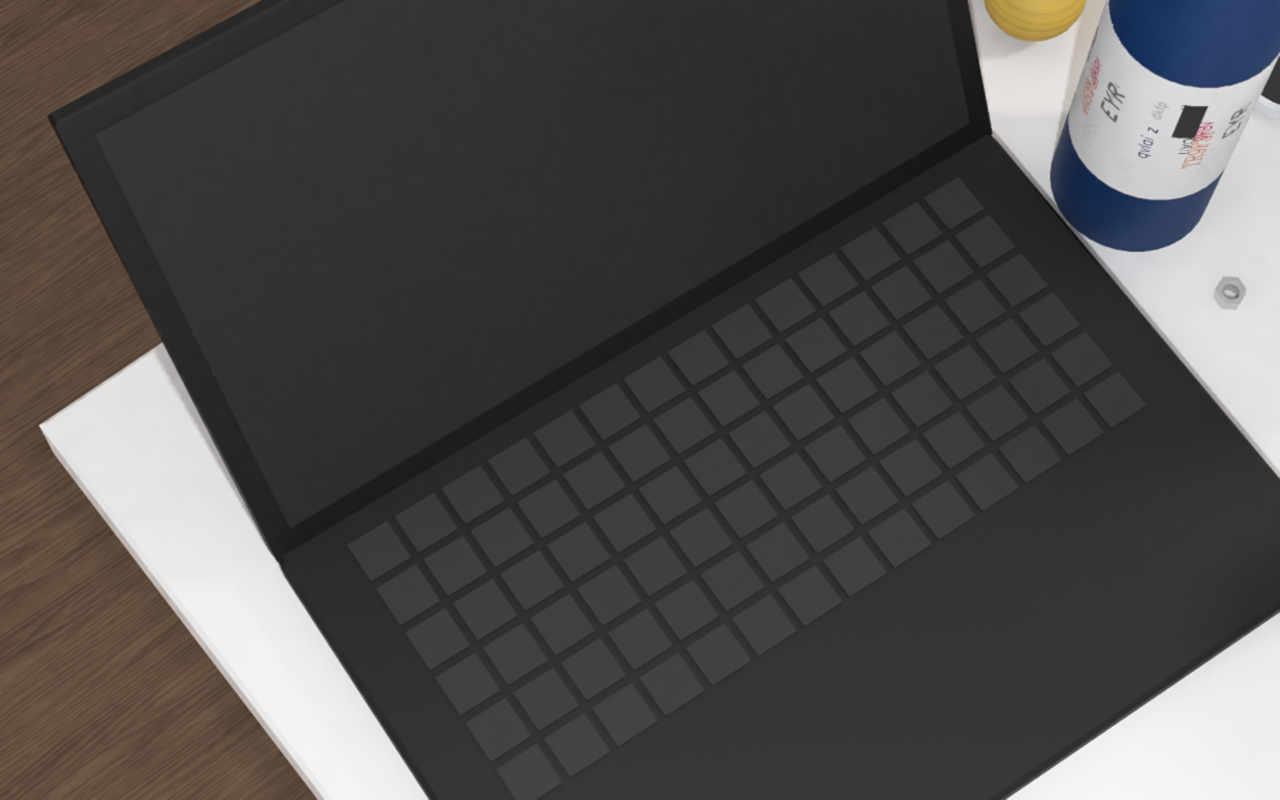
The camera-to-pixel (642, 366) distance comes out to 85.9 cm.
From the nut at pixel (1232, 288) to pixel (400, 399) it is 30.9 cm.
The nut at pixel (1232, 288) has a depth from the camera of 88.6 cm.
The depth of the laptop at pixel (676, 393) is 85.4 cm.
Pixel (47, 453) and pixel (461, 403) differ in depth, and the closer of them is pixel (461, 403).
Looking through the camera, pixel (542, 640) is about 81.6 cm away.
